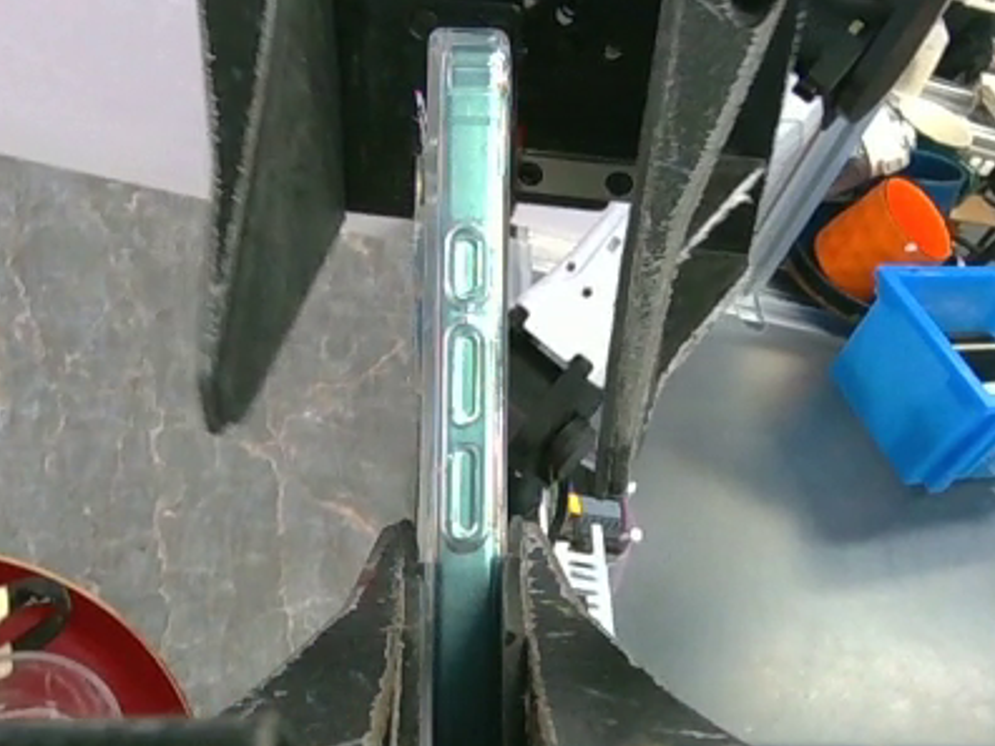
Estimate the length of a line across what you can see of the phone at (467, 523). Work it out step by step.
Physical span ≈ 1.0 cm
Edge pixels: (419, 523), (502, 523)
Apparent span = 502 − 419 = 83 px
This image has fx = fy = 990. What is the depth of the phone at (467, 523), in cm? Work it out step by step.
Depth = focal length × physical span ÷ apparent span = 990 × 1.0 ÷ 83 = 11.9 cm
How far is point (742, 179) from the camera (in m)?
0.191
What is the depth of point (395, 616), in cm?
10.5
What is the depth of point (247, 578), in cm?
57.5
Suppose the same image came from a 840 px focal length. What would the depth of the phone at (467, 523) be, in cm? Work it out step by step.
Depth = focal length × physical span ÷ apparent span = 840 × 1.0 ÷ 83 = 10.1 cm
